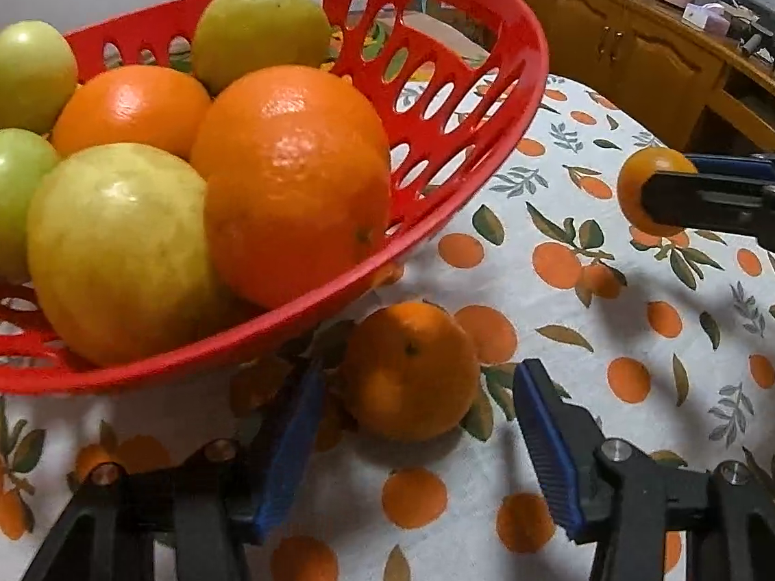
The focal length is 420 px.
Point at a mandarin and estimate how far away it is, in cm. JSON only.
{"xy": [410, 370], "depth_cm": 11.2}
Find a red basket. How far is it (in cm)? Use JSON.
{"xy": [482, 133], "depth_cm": 11.6}
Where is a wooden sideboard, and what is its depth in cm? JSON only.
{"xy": [632, 31], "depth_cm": 106.7}
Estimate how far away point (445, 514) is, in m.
0.114
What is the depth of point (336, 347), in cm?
15.0
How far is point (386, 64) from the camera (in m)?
0.183
